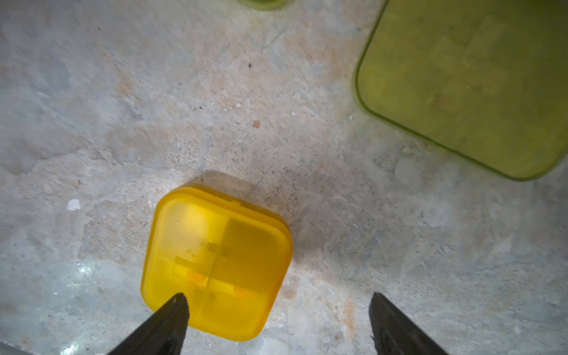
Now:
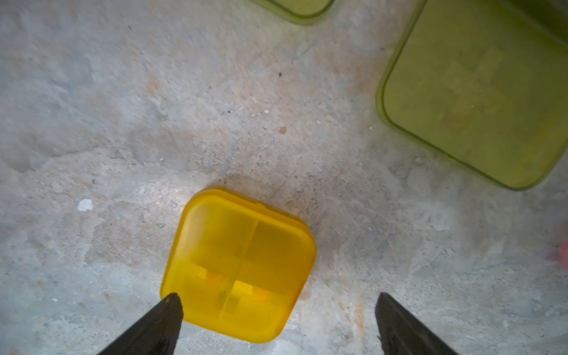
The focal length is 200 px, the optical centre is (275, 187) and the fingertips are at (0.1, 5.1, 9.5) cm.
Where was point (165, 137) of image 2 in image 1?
[141, 136]
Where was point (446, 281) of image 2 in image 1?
[445, 282]
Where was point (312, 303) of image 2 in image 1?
[298, 301]
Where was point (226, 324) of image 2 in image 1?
[207, 321]
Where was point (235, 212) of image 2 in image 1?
[206, 210]
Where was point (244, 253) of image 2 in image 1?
[218, 251]
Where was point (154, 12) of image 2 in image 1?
[121, 11]
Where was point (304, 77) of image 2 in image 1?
[276, 67]
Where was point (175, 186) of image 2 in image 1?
[154, 185]
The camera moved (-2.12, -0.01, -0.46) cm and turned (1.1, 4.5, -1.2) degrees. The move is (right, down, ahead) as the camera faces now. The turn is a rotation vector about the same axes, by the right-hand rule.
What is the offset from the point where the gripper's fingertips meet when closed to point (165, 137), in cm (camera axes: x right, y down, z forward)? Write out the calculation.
Match in image 1: (141, 136)
Lens distortion: small
With the camera's turn undone = (141, 136) rotated by (-1.1, -4.5, 1.2) degrees = (119, 134)
Parallax in x = 119 − 165 = -46 px
Pixels from centre = 119 − 275 = -156 px
Depth = (focal length × move right − pixels from centre × move ahead) ÷ parallax = (200 × (-2.12) − (-156) × (-0.46)) ÷ (-46) = (-424 − 71.76) ÷ (-46) = -495.76 ÷ (-46) = 10.8 cm
Right of the camera ≈ -5.9 cm
Down from the camera ≈ -2.5 cm
From the fingertips = (right, down, depth) − fingertips = (-5.9, -2.5, 10.8) − (0.1, 5.1, 9.5) = (-6.0, -7.6, 1.3) cm
Is that point where the fingertips would close? no
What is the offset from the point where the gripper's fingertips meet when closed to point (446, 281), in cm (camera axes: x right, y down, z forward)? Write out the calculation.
Match in image 1: (445, 282)
Lens distortion: small
With the camera's turn undone = (445, 282) rotated by (-1.1, -4.5, 1.2) degrees = (419, 284)
Parallax in x = 419 − 446 = -27 px
Pixels from centre = 419 − 275 = 144 px
Depth = (focal length × move right − pixels from centre × move ahead) ÷ parallax = (200 × (-2.12) − 144 × (-0.46)) ÷ (-27) = (-424 − (-66.24)) ÷ (-27) = -357.76 ÷ (-27) = 13.3 cm
Right of the camera ≈ 11.5 cm
Down from the camera ≈ 5.8 cm
From the fingertips = (right, down, depth) − fingertips = (11.5, 5.8, 13.3) − (0.1, 5.1, 9.5) = (11.4, 0.7, 3.8) cm
Is that point where the fingertips would close? no
